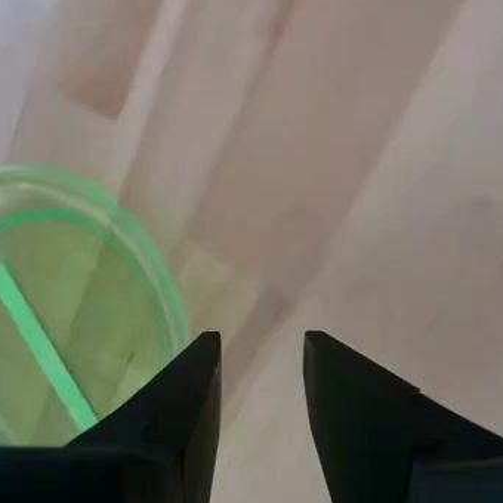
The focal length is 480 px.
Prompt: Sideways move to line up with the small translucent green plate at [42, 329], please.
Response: Left 8.8 cm.

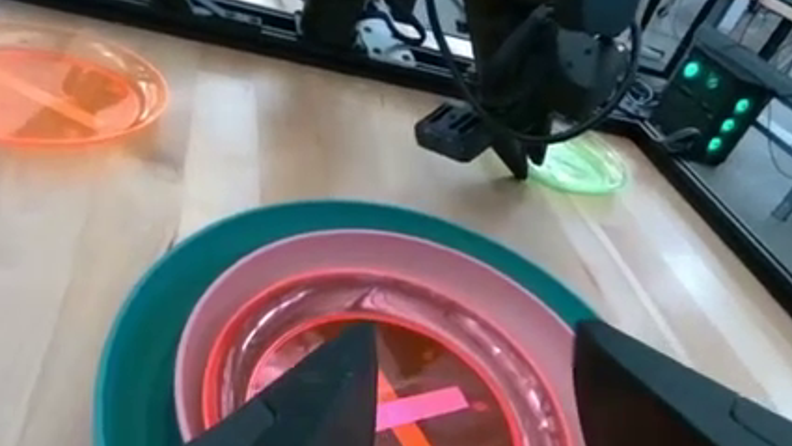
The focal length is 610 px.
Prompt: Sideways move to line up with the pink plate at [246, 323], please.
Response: Left 8.2 cm.

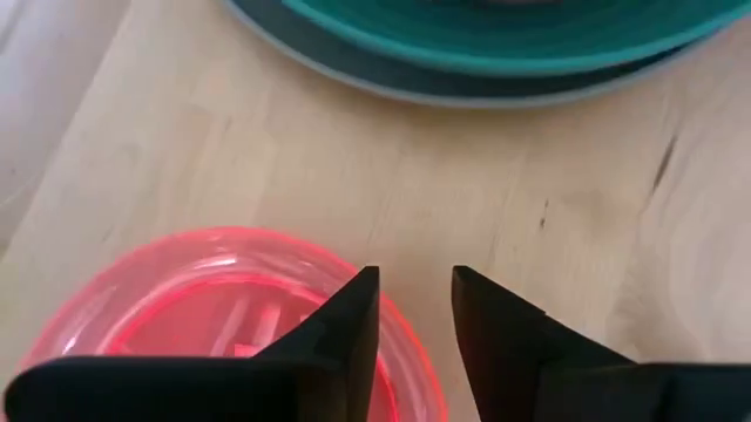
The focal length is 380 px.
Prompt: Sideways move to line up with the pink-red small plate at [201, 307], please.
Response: Left 8.1 cm.

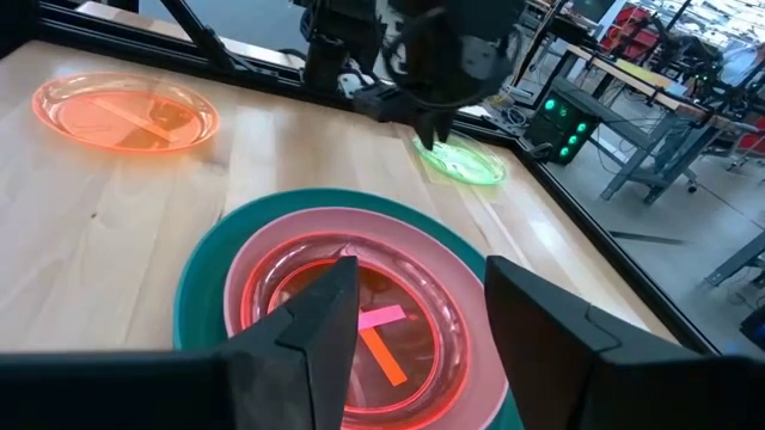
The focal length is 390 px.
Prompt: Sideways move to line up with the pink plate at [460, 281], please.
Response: Right 5.1 cm.

